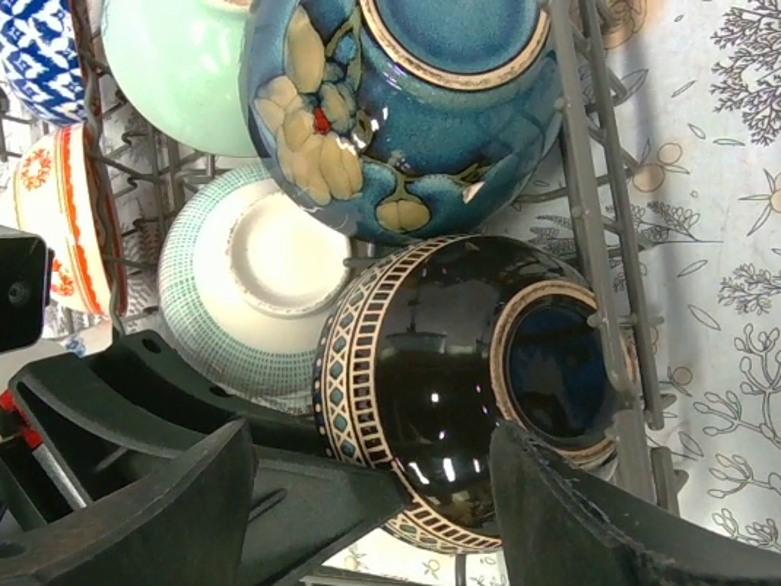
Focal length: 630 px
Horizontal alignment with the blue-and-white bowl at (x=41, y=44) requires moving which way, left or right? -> left
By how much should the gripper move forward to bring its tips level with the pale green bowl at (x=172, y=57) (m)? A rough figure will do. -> 0.18 meters
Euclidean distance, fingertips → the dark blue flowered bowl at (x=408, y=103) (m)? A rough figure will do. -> 0.10 meters
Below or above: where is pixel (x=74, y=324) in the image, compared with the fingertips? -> above
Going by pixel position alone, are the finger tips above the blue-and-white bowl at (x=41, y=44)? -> no
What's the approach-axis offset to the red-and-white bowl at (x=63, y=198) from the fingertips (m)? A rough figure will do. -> 0.19 meters
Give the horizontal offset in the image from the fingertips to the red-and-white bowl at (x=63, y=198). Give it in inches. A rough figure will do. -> 6 inches to the left
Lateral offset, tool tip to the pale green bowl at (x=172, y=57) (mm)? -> 82 millimeters to the left
